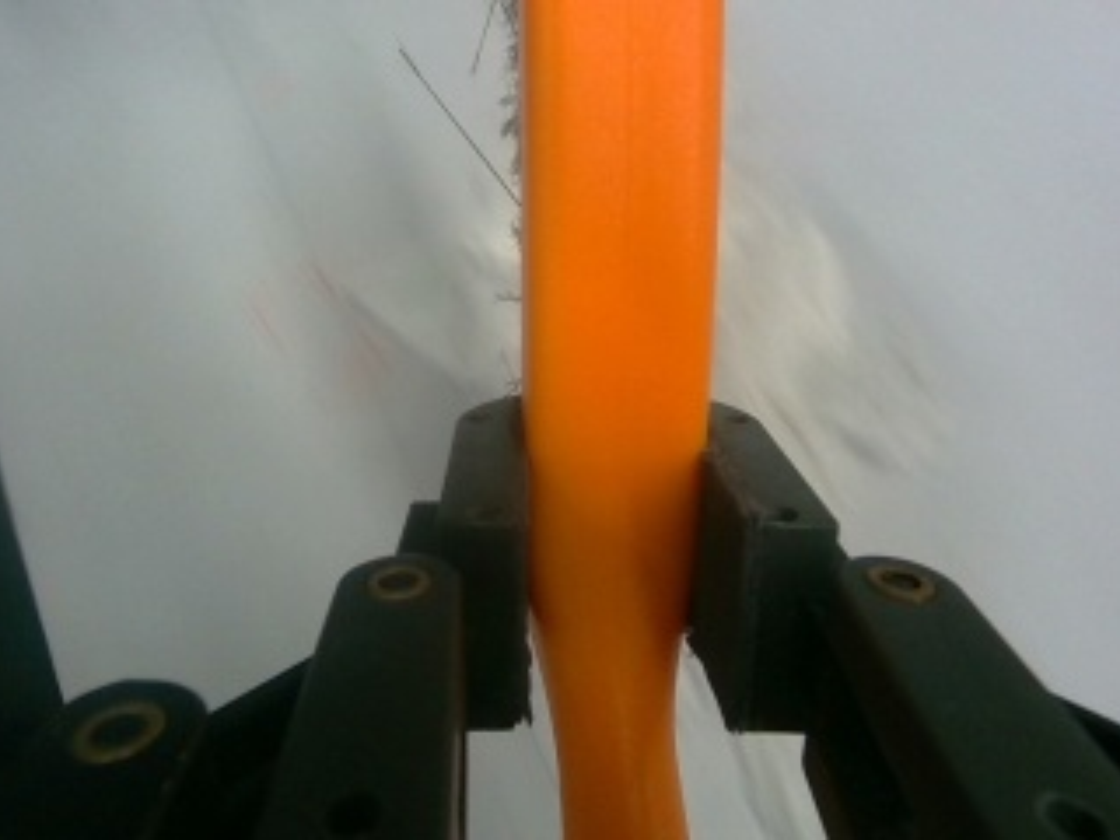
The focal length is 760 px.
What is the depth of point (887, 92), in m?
0.258
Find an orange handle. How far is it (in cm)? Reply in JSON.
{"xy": [621, 110], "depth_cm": 8.2}
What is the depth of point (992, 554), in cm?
20.8
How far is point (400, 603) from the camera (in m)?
0.068
